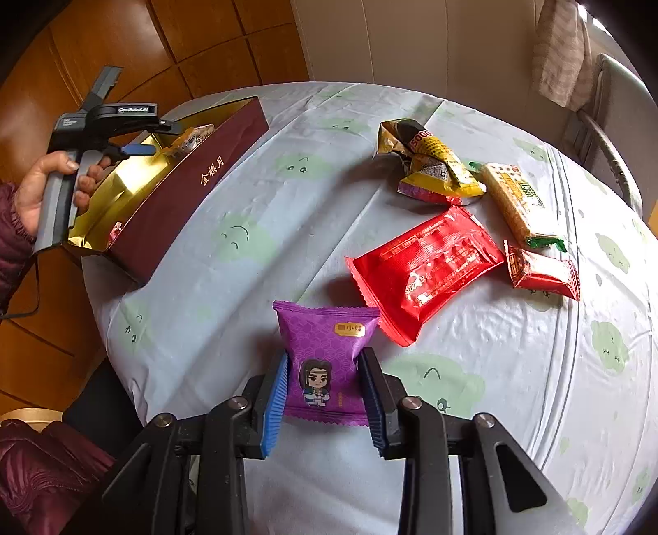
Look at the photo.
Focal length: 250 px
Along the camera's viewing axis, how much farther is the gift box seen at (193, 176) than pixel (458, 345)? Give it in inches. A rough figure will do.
Something like 3 inches.
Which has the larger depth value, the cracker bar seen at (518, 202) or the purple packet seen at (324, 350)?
I'd go with the cracker bar.
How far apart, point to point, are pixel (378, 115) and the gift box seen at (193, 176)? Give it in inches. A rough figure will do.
The distance is about 9 inches.
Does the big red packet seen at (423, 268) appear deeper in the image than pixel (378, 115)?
No
